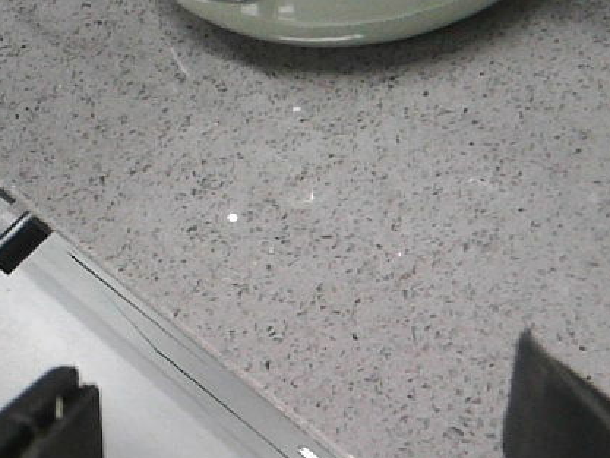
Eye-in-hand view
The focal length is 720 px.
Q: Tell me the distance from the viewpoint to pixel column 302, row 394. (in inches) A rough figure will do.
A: Looks like 11 in.
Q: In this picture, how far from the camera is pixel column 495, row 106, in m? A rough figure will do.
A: I'd estimate 0.32 m.
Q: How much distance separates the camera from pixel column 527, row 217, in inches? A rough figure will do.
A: Its depth is about 12 in.
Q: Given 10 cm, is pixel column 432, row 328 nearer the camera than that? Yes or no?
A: No.
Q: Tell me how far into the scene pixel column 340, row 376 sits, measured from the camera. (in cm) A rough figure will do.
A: About 27 cm from the camera.
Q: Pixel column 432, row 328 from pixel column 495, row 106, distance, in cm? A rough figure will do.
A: Roughly 11 cm in a straight line.
